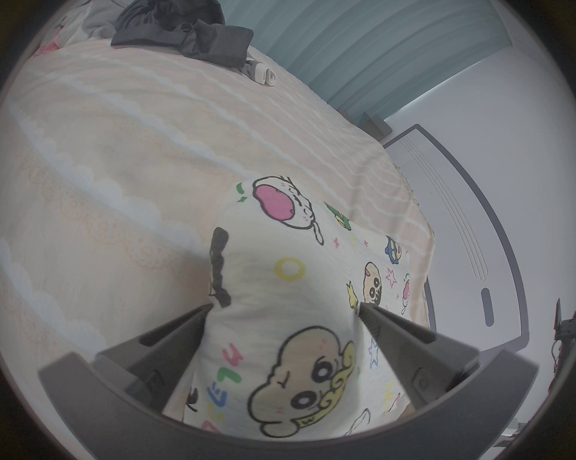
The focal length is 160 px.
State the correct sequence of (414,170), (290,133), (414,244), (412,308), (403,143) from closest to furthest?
(290,133) < (412,308) < (414,244) < (414,170) < (403,143)

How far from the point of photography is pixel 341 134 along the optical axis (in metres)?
0.489

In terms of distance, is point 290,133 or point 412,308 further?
point 412,308

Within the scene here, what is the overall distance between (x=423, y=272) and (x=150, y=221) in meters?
0.593

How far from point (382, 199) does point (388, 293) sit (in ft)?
1.099

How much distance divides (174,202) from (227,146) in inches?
3.25

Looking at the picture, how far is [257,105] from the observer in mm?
213

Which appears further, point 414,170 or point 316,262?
point 414,170

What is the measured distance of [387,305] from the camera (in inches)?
5.33

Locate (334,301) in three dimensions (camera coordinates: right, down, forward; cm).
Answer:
(2.2, 3.3, 6.7)

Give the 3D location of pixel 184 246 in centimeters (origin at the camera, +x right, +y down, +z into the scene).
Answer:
(-6.2, 1.0, 8.2)

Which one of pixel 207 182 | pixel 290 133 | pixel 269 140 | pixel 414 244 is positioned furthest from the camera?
pixel 414 244

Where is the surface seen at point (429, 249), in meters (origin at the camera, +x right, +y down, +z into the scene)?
(0.488, 0.068, 0.415)

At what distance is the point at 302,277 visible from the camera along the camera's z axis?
0.064 metres

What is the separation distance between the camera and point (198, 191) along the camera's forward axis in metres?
0.100

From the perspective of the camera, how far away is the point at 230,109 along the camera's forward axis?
6.41 inches

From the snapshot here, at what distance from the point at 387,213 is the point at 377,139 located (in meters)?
1.170

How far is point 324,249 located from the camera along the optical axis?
0.081 meters

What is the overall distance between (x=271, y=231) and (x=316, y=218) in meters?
0.034

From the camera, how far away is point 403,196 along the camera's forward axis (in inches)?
16.64

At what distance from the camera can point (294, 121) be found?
0.911ft

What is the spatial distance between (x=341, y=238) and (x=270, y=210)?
57 millimetres
